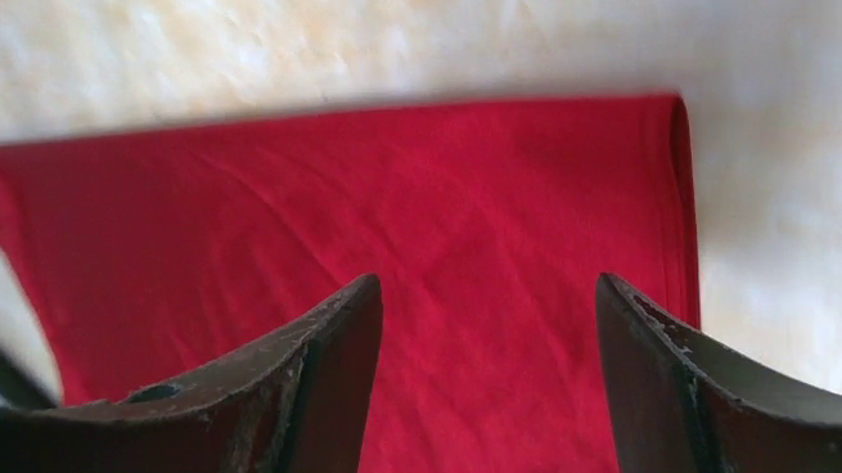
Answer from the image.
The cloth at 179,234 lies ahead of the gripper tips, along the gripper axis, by 9.5 cm.
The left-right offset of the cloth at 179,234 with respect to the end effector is 16.5 cm to the left.
